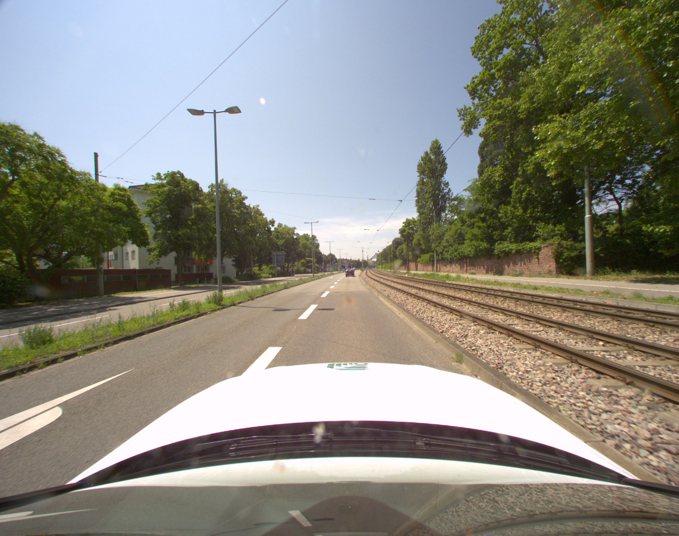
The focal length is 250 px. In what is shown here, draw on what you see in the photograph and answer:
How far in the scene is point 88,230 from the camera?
15.5 m

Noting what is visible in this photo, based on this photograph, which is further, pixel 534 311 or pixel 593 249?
pixel 593 249

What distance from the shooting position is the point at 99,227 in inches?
658

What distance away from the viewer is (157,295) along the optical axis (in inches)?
787

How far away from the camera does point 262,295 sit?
14317mm

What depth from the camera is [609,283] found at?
12.5 metres

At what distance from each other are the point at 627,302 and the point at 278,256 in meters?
54.8

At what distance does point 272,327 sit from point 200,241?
1014 inches

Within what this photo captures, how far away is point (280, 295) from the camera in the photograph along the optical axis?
15686 millimetres

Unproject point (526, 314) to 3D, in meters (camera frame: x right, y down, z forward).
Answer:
(5.01, 1.29, 6.96)

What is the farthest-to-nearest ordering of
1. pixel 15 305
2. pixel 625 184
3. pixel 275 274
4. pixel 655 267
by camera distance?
pixel 275 274 > pixel 625 184 > pixel 655 267 > pixel 15 305

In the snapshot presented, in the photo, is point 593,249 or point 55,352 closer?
point 55,352

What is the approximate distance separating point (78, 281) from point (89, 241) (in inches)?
224

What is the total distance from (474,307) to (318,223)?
32.9 meters

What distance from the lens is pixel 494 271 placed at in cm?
2538

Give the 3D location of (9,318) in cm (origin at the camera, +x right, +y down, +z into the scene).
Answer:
(-1371, 211, 1040)

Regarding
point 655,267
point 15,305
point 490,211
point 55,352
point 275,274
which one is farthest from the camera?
point 275,274

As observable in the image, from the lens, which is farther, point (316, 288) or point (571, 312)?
point (316, 288)

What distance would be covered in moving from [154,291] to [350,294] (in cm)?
1948

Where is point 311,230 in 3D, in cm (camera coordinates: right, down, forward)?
(-501, -549, 3911)

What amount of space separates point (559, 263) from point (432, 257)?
29.2 meters

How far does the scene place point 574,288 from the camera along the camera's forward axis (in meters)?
11.2

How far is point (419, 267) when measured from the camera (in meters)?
58.2
